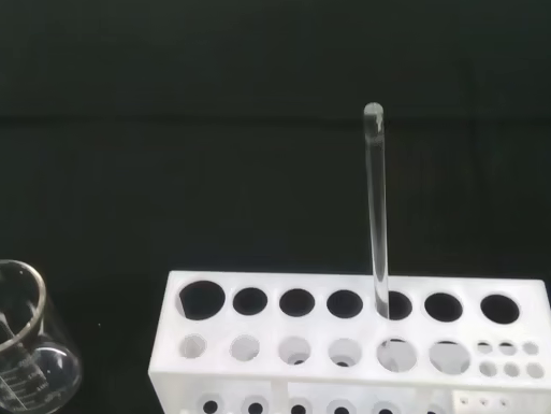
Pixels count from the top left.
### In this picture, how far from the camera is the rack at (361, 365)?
roughly 364 millimeters

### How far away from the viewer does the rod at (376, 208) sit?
roughly 312 millimeters

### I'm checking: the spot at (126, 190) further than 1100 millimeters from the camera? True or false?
false

